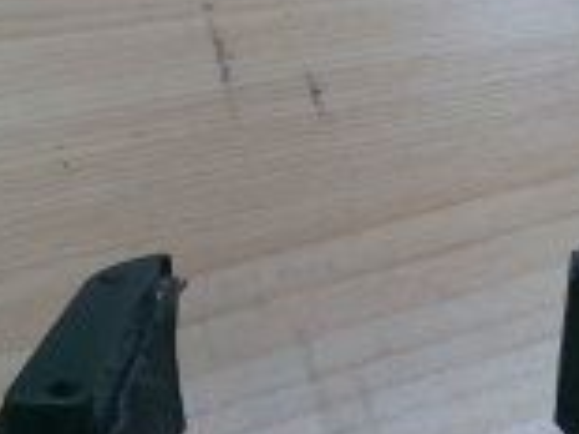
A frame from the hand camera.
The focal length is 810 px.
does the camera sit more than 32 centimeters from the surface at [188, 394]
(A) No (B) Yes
(A) No
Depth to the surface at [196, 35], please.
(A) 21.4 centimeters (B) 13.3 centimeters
(A) 21.4 centimeters
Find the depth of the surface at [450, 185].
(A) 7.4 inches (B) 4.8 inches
(A) 7.4 inches
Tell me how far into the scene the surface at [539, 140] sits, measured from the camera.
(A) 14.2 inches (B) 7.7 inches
(B) 7.7 inches
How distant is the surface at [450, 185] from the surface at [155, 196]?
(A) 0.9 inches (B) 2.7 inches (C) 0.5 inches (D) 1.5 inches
(B) 2.7 inches
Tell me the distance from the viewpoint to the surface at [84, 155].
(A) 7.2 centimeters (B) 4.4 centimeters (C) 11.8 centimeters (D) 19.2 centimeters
(D) 19.2 centimeters
